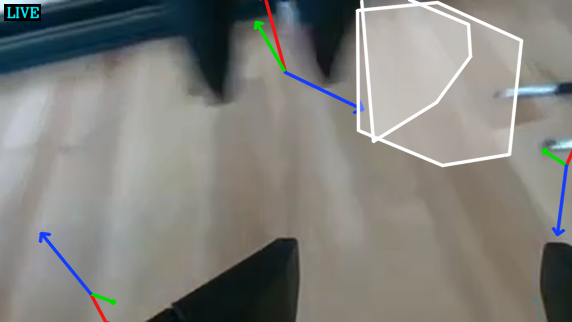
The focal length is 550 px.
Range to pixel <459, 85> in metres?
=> 0.342 m.
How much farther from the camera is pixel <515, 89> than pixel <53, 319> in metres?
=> 0.045 m.
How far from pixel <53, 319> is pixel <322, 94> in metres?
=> 0.201 m.
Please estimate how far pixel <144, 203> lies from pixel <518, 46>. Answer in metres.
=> 0.261 m.
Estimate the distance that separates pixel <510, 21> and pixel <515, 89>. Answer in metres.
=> 0.087 m.
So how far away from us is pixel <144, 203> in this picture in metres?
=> 0.326 m.
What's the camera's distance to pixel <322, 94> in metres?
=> 0.366 m.
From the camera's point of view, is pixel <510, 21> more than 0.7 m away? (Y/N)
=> N.
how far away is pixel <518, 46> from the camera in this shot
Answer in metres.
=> 0.359 m.
